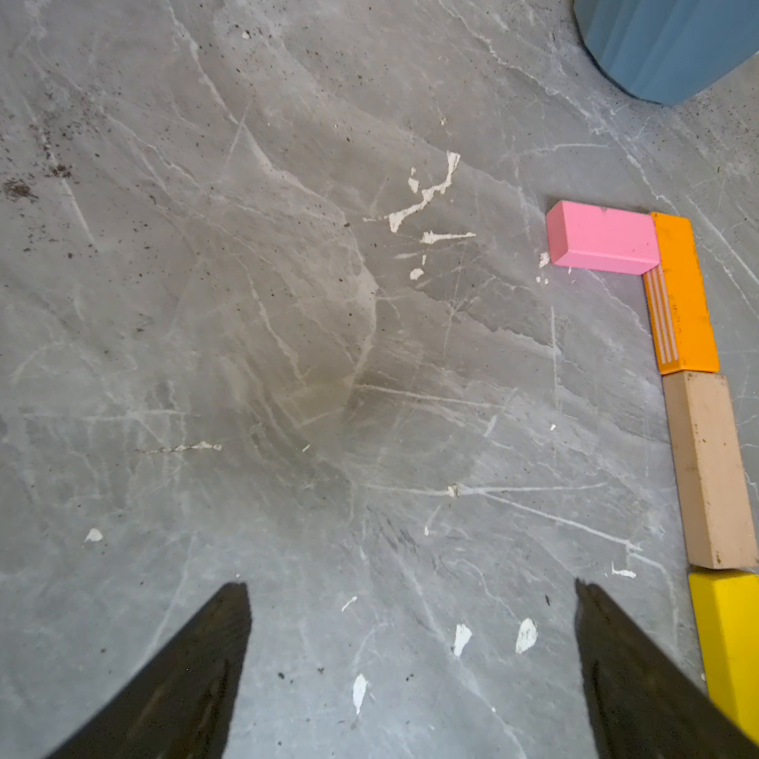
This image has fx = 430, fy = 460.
Determine whether the pink wooden block @ [596, 238] is narrower than 5 centimetres. Answer yes or no. Yes
Before I do anything, I need to know how wide the light orange wooden block @ [714, 501] is. Give it in centimetres. 3.2 centimetres
Please compute the straight-line distance between the light orange wooden block @ [714, 501] and the pink wooden block @ [596, 238]. Give it in centimetres. 13.4 centimetres
From the image, estimate how long the pink wooden block @ [596, 238] really is. Give it in centimetres. 6.2 centimetres
